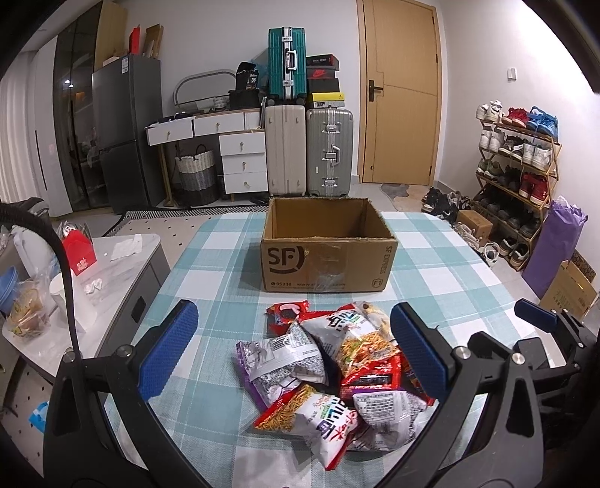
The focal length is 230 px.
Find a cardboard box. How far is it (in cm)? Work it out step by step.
Position in the image: (325, 248)
Edge pixels: (260, 244), (398, 246)
Apparent span = √((398 − 260)² + (246 − 244)²) = 138 px
Real span ≈ 20.9 cm
Depth = focal length × real span / apparent span = 230 × 20.9 / 138 = 34.8 cm
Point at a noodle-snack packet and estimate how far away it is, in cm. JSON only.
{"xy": [311, 420], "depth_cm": 15.4}
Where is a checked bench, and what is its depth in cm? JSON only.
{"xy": [443, 278], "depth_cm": 39.2}
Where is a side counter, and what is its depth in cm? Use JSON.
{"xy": [124, 263], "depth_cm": 60.8}
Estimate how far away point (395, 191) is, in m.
2.172
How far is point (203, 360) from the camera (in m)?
0.266
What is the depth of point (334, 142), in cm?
165.4
